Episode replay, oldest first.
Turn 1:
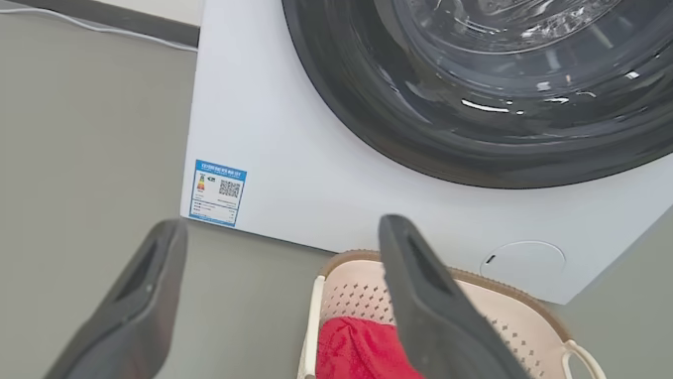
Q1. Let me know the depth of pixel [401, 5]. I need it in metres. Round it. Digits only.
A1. 0.49

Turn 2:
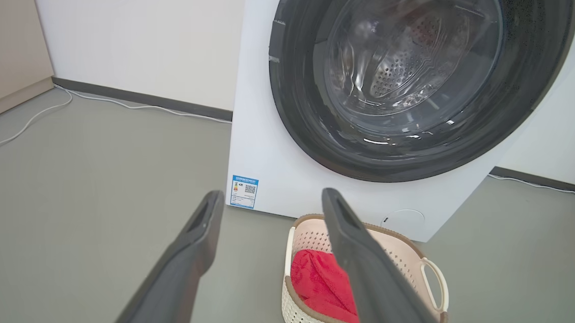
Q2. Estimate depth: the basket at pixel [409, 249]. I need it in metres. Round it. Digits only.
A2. 0.56

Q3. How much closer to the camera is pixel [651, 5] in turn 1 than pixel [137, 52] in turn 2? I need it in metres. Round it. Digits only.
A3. 0.60

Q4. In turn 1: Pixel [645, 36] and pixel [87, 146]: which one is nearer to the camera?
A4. pixel [645, 36]

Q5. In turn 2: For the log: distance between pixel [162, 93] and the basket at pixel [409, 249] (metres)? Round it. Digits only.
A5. 1.22

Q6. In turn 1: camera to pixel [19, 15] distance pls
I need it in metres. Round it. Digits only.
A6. 1.08

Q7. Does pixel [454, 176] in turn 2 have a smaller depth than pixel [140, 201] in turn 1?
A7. yes

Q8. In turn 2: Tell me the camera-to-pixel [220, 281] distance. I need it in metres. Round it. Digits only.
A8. 0.55

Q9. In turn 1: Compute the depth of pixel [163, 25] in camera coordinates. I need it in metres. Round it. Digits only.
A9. 1.16

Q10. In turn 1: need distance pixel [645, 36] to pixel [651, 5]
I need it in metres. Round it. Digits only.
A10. 0.03

